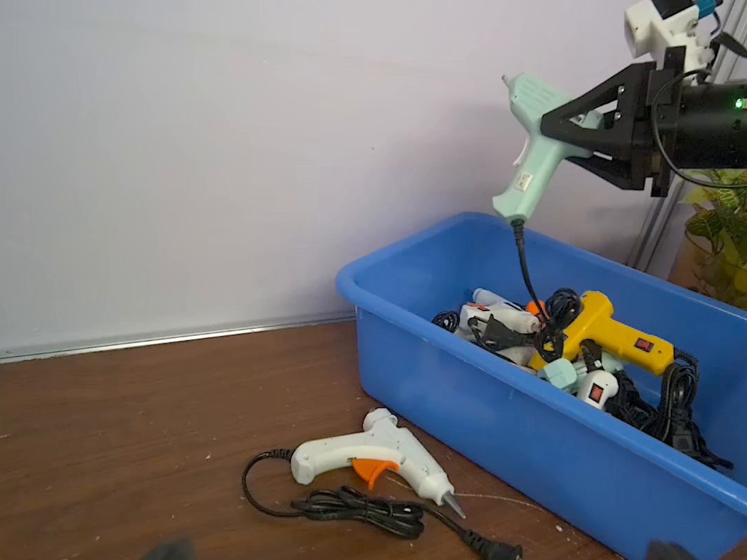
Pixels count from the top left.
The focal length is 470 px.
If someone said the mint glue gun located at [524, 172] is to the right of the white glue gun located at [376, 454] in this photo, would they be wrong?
No
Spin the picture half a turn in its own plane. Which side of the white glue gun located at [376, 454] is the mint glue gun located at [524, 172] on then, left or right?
Left
